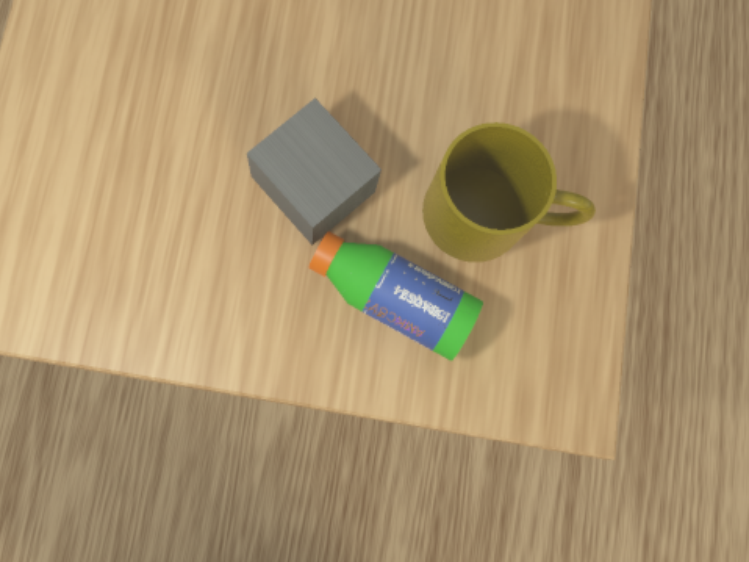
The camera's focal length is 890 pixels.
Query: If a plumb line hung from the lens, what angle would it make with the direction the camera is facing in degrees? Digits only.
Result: 11
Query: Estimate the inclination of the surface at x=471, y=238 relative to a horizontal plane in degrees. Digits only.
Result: 90
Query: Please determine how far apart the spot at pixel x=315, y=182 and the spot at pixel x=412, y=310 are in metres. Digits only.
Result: 0.109
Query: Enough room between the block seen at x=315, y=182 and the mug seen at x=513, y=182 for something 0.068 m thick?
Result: no
